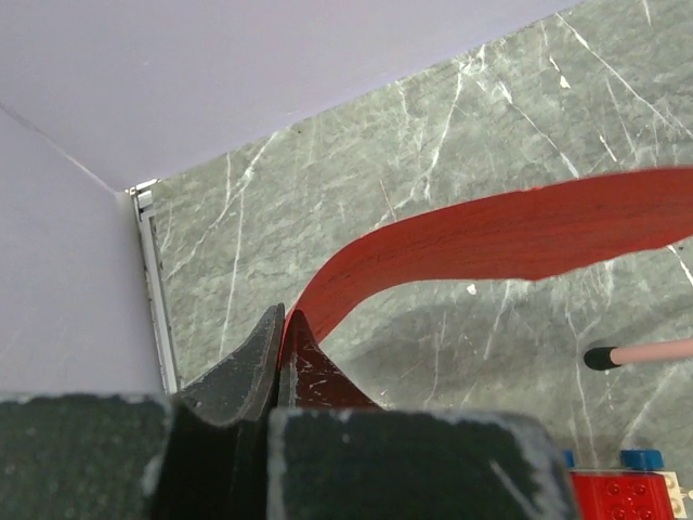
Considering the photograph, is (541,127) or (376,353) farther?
(541,127)

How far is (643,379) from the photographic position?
0.422 meters

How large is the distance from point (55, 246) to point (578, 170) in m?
0.534

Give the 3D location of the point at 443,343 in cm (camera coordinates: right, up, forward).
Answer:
(9.3, -8.2, 46.4)

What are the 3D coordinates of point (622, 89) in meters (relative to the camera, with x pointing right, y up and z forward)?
(0.286, 0.178, 0.509)

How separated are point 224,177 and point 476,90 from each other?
0.314 m

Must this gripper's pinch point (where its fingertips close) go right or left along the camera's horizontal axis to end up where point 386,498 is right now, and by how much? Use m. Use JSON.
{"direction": "right", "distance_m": 0.021}

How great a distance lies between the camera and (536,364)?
442mm

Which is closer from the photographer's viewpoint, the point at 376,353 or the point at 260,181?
the point at 376,353

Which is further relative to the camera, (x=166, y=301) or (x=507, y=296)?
(x=166, y=301)

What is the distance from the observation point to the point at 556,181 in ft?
1.655

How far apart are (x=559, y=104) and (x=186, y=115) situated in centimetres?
41.1

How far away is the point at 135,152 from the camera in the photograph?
55.6 centimetres

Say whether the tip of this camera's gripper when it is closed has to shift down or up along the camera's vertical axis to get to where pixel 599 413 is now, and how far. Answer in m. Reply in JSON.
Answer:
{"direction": "down", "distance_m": 0.114}

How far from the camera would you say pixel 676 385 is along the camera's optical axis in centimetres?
41.7

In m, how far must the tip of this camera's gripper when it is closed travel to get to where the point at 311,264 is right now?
0.369

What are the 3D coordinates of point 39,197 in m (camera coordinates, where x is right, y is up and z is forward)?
(-0.312, 0.063, 0.448)

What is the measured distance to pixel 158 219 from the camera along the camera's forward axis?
57.7 centimetres

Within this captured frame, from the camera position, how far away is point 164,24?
42.1cm

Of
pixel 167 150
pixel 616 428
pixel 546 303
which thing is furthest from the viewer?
pixel 167 150

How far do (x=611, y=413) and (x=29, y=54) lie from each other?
610 millimetres

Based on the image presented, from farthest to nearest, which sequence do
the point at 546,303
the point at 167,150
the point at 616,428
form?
the point at 167,150 → the point at 546,303 → the point at 616,428

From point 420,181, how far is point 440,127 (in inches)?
2.74

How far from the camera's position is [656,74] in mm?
507

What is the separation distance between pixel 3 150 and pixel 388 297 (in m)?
0.405

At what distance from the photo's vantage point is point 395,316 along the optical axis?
0.480m

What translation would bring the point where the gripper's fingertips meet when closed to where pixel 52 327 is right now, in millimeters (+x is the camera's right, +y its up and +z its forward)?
(-248, -43, 253)
